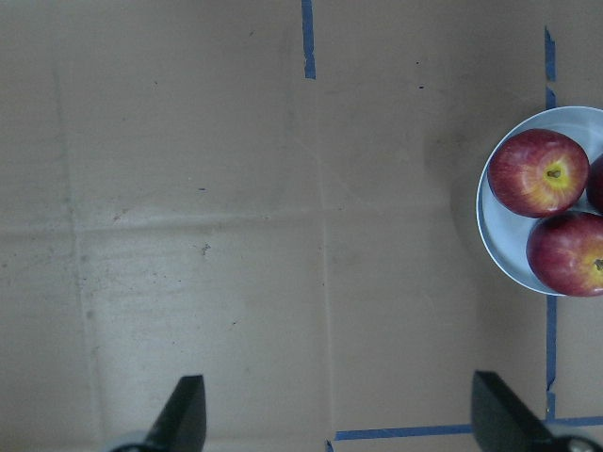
Give me the depth of pixel [334, 228]. Use m. Number only.
=> 0.438
Checking: how far is pixel [63, 308] from my camera right now? Use m. Number only.
=> 0.446
Give the 3D distance separating pixel [474, 201] and pixel [421, 289]. Use m. Number only.
=> 0.103
distance camera pixel [474, 201]
Use m. Number only.
=> 0.435
What's the range from the camera to pixel [286, 128]? Use m. Number only.
=> 0.429
